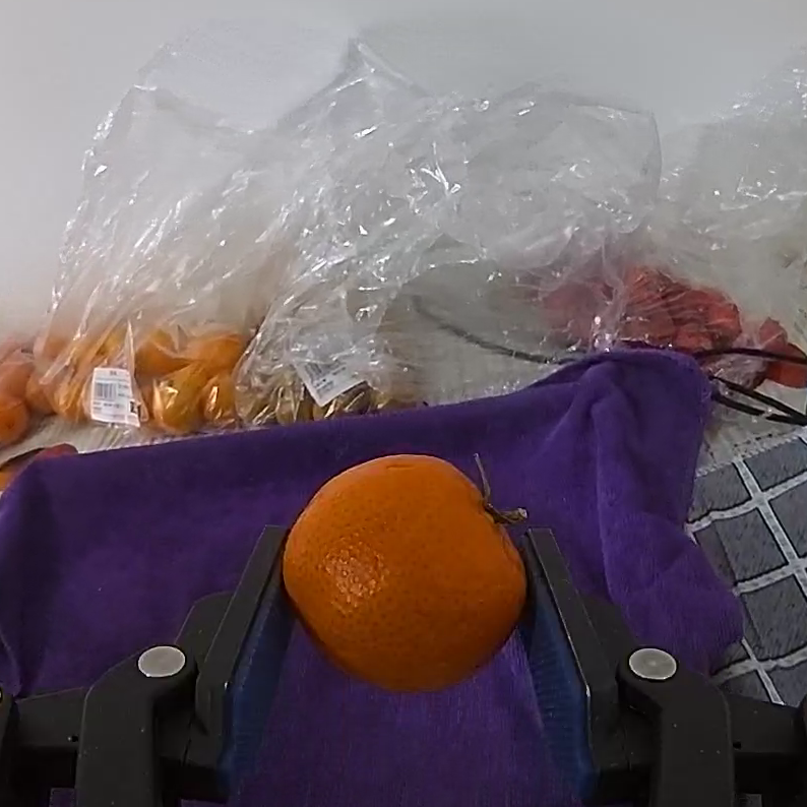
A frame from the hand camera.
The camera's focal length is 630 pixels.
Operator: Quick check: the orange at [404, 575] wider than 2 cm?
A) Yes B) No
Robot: A
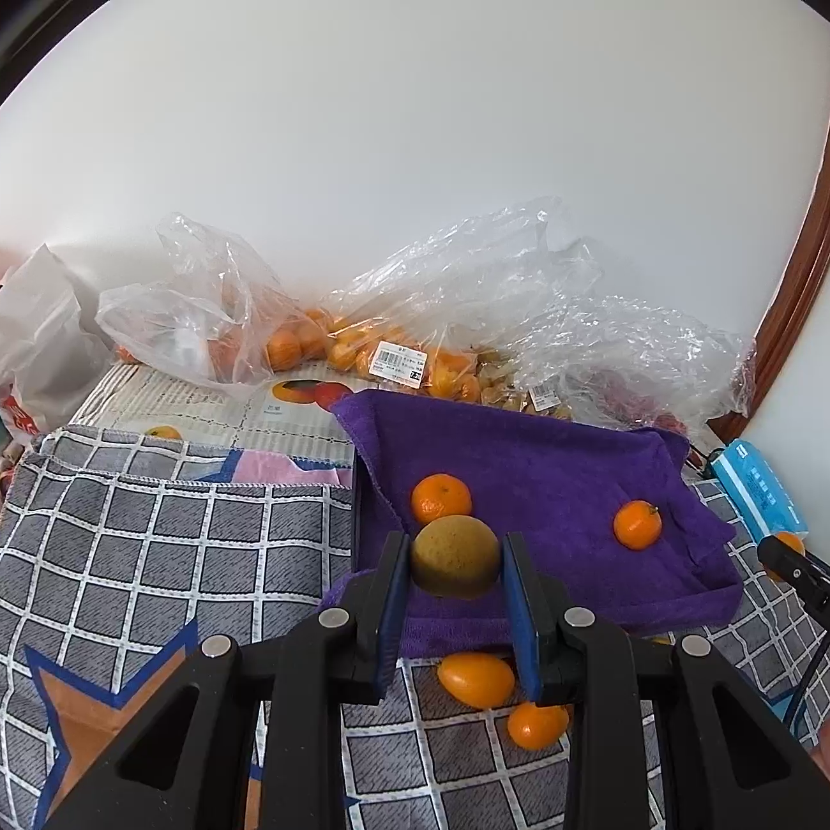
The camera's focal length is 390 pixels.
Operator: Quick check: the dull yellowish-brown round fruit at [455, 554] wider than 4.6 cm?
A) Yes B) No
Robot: B
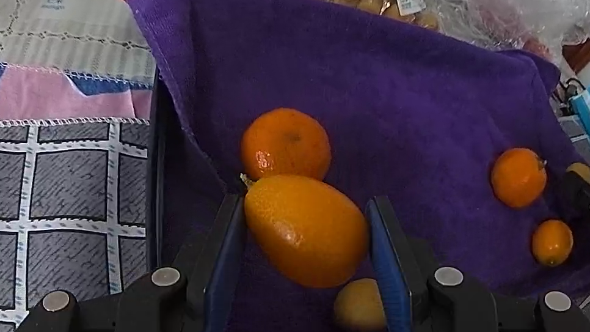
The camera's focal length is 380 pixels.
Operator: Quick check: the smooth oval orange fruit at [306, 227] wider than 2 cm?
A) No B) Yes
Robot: B
